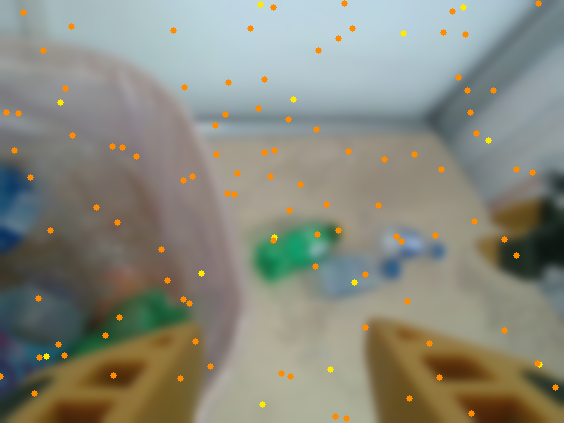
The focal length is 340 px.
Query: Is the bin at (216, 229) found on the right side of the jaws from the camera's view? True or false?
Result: false
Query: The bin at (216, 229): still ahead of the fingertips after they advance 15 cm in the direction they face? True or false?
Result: false
